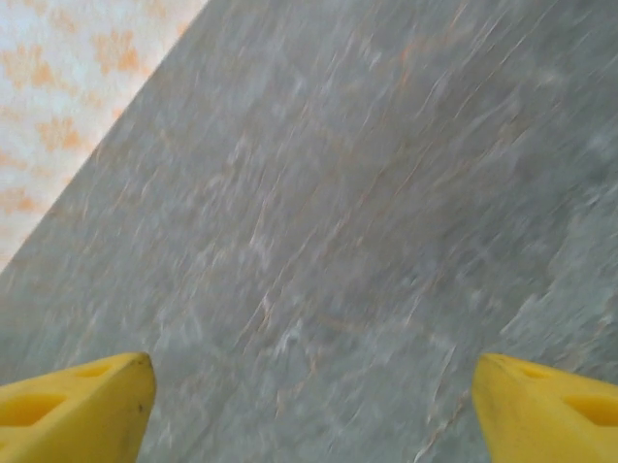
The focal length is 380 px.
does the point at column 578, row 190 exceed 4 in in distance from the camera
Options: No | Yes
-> Yes
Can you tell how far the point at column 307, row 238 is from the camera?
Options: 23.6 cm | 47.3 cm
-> 23.6 cm
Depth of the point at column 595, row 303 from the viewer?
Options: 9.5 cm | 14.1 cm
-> 14.1 cm
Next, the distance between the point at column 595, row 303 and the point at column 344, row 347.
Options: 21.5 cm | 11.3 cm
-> 11.3 cm
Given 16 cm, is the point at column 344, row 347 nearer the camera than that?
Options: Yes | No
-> No
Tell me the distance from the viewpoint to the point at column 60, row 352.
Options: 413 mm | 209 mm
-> 413 mm
